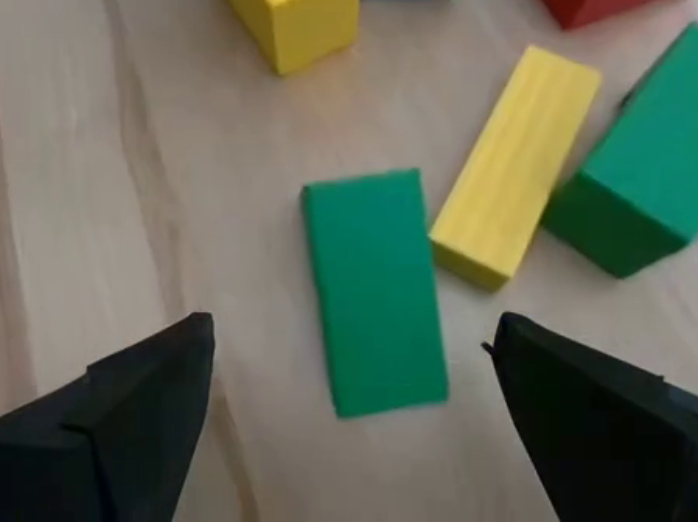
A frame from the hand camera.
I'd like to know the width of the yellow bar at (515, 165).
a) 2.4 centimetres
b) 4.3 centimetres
a
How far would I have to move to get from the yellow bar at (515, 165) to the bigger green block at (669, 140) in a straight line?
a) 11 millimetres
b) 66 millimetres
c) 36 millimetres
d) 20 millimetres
c
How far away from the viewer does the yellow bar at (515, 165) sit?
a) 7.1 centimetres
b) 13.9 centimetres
b
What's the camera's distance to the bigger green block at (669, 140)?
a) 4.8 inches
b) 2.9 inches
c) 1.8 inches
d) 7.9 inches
a
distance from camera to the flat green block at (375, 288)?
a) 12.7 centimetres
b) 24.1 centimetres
a
